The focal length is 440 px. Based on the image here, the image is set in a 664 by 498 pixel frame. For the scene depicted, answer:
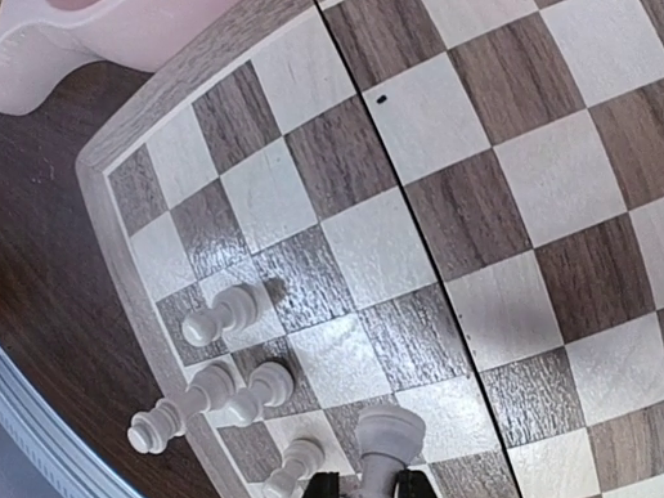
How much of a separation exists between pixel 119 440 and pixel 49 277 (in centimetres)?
12.3

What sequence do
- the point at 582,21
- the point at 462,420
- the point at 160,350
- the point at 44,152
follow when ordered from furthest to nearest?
the point at 44,152, the point at 160,350, the point at 462,420, the point at 582,21

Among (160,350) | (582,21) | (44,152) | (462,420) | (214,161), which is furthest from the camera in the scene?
(44,152)

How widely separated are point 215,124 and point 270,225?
0.042 metres

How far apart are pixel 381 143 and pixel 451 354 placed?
67mm

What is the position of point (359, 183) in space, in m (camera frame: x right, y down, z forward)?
(0.008, -0.020, 0.131)

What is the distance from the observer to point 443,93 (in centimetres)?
11.5

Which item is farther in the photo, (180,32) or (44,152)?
(44,152)

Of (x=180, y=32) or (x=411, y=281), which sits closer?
(x=411, y=281)

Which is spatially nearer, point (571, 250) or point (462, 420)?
point (571, 250)

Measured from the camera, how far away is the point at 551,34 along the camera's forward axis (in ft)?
0.327

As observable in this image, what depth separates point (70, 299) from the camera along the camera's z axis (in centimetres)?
25.2

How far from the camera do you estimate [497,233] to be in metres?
0.116

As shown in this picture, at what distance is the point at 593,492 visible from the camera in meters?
0.115

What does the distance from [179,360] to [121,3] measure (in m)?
0.146

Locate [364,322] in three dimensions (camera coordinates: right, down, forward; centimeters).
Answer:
(1.0, 2.3, 13.8)

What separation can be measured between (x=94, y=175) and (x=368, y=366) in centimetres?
15.0

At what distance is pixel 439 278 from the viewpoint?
127 mm

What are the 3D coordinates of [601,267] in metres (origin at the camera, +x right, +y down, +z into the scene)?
(0.075, 0.005, 0.106)

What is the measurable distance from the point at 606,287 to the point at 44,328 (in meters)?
0.345

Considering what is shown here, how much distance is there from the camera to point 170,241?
0.168m

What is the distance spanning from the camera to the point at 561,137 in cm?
10.4

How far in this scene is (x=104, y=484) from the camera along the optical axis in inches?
11.46
